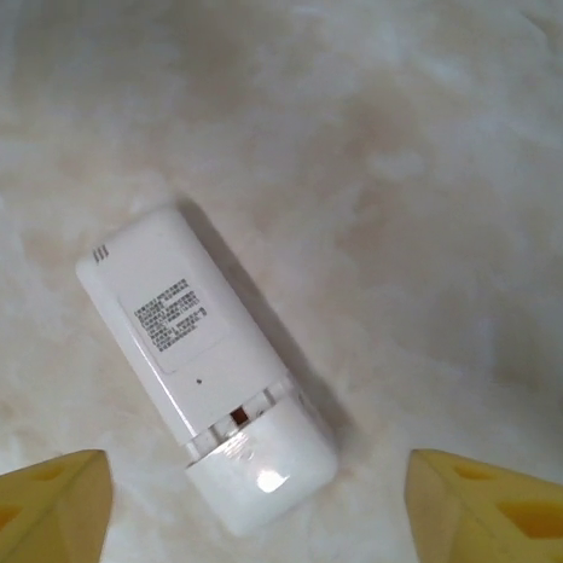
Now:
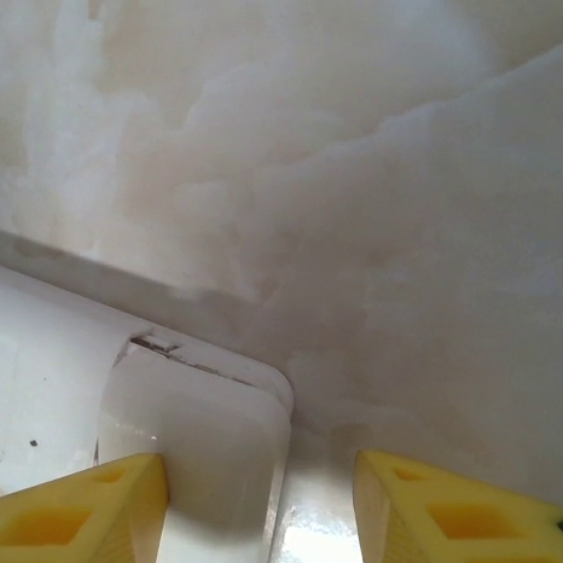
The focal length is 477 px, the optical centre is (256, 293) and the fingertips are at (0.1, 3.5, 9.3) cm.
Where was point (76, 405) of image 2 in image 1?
[244, 382]
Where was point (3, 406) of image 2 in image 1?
[194, 350]
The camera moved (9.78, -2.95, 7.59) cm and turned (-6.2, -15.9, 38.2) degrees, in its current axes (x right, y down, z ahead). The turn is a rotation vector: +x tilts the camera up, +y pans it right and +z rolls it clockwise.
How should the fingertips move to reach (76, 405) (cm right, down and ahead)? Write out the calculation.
In image 1: (244, 382)
Lens distortion: small
Corrected for the turn = (244, 382) rotated by (6.2, 15.9, -38.2) degrees = (412, 280)
Disparity in x = 412 − 76 = 336 px
Pixels from centre = 412 − 256 = 156 px
Depth = (focal length × move right − pixels from centre × move ahead) / disparity = (477 × 9.78 − 156 × 7.59) / 336 = (4665.06 − 1184.04) / 336 = 3481.02 / 336 = 10.4 cm
Right of the camera = (x − centre x) × depth / focal length = (76 − 256) × 10.4 / 477 = -3.9 cm
Down from the camera = (y − centre y) × depth / focal length = (405 − 293) × 10.4 / 477 = 2.4 cm
Offset = (right, down, depth) − fingertips = (-3.9, 2.4, 10.4) − (0.1, 3.5, 9.3) = (-4.0, -1.1, 1.1) cm
Between the fingers? maybe
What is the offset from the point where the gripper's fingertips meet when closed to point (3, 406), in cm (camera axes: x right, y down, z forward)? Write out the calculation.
In image 1: (194, 350)
Lens distortion: small
Corrected for the turn = (194, 350) rotated by (6.2, 15.9, -38.2) degrees = (350, 285)
Disparity in x = 350 − 3 = 347 px
Pixels from centre = 350 − 256 = 94 px
Depth = (focal length × move right − pixels from centre × move ahead) / disparity = (477 × 9.78 − 94 × 7.59) / 347 = (4665.06 − 713.46) / 347 = 3951.6 / 347 = 11.4 cm
Right of the camera = (x − centre x) × depth / focal length = (3 − 256) × 11.4 / 477 = -6.0 cm
Down from the camera = (y − centre y) × depth / focal length = (406 − 293) × 11.4 / 477 = 2.7 cm
Offset = (right, down, depth) − fingertips = (-6.0, 2.7, 11.4) − (0.1, 3.5, 9.3) = (-6.1, -0.8, 2.1) cm
Between the fingers? no
